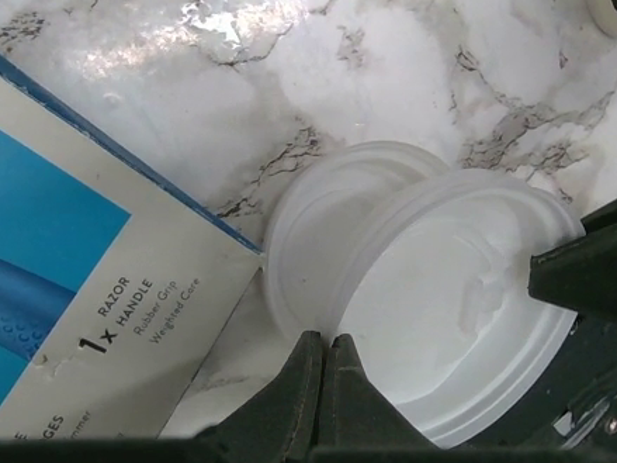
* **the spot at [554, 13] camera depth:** 27.6 cm
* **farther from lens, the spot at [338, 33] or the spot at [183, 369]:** the spot at [338, 33]
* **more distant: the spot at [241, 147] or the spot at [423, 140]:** the spot at [423, 140]
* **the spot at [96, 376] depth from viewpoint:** 15.2 cm
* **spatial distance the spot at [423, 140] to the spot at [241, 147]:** 8.5 cm
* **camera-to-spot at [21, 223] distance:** 14.2 cm
